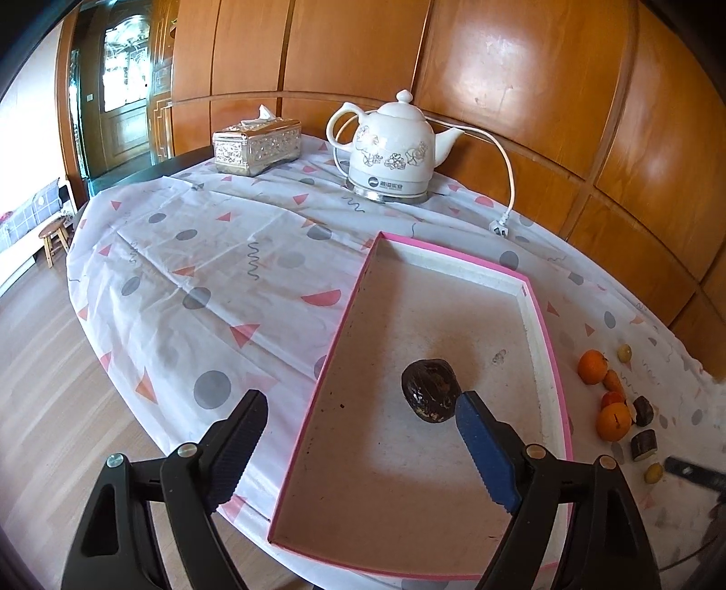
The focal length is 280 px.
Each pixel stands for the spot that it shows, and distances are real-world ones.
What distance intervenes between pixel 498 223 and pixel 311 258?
1.030 feet

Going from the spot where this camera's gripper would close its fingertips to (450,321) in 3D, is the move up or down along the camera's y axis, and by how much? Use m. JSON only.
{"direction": "up", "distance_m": 0.030}

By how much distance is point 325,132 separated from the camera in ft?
1.94

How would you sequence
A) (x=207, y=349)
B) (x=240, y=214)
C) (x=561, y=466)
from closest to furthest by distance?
(x=561, y=466), (x=207, y=349), (x=240, y=214)

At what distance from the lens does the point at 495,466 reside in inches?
2.75

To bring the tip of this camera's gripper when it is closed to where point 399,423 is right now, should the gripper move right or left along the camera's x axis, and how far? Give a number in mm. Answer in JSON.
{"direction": "right", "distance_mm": 27}

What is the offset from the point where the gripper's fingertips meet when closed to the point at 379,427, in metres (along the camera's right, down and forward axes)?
(0.013, 0.042, 0.050)

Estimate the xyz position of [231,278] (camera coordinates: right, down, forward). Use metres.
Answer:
(-0.134, -0.039, 0.265)

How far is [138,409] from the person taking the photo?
179 mm

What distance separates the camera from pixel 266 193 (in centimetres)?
41.8

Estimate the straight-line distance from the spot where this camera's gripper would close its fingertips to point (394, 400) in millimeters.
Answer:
75

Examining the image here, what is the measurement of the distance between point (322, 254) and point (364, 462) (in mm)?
228

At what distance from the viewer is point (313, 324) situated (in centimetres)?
23.8

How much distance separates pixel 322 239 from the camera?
33.4cm

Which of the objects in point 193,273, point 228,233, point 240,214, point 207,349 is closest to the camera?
point 207,349

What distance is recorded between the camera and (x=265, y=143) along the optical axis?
0.46 metres

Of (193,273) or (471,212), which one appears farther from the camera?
(471,212)

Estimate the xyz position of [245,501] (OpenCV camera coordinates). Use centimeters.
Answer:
(-7.9, 12.6, 14.7)

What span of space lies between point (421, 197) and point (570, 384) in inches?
15.26

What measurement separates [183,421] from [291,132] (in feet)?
1.90

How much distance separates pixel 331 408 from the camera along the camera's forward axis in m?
0.18

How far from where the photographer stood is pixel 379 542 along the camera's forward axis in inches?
4.93

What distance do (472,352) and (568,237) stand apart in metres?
0.42

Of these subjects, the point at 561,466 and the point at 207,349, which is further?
the point at 207,349

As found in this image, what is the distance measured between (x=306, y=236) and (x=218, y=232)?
0.12 metres

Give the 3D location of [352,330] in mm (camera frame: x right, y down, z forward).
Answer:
(-7, 12, 235)

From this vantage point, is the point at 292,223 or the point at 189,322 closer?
the point at 189,322
